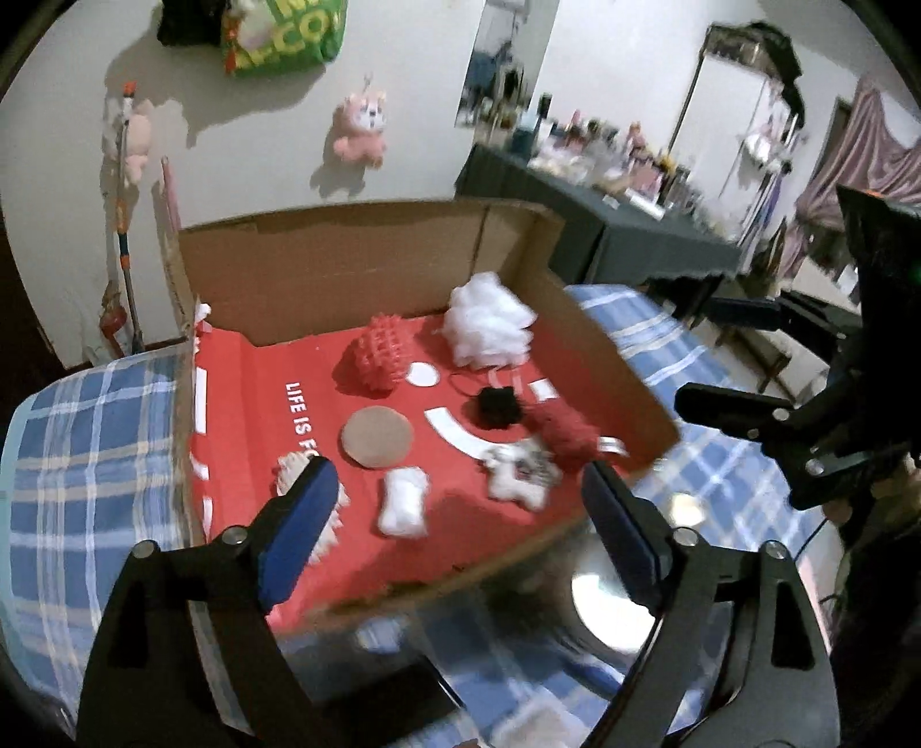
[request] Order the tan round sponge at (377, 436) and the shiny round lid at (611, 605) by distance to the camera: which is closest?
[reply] The shiny round lid
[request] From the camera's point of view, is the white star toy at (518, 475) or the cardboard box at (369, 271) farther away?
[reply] The cardboard box
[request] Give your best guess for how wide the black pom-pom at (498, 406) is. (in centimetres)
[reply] Around 4.2 centimetres
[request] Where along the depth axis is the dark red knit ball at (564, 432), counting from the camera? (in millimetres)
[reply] Around 287 millimetres
